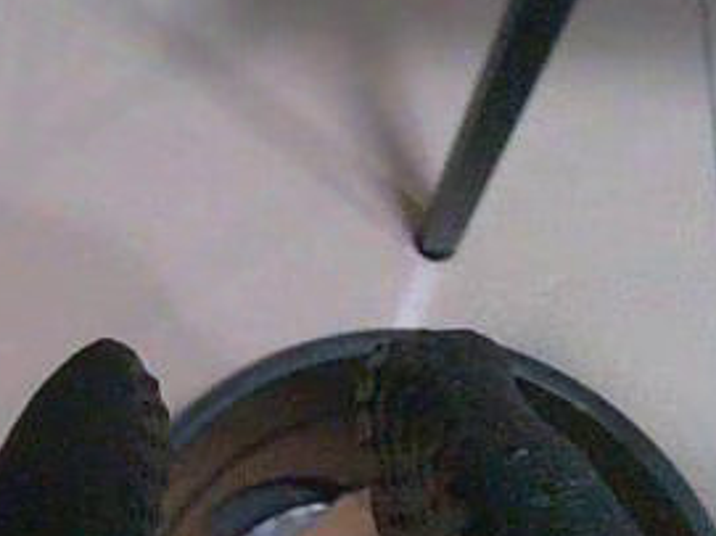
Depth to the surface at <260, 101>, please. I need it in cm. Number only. 78.6
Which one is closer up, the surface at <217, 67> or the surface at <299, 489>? surface at <299, 489>
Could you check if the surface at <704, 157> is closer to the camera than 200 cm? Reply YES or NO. YES
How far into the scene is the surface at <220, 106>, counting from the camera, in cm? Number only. 78.2
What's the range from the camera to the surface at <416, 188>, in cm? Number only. 77.0
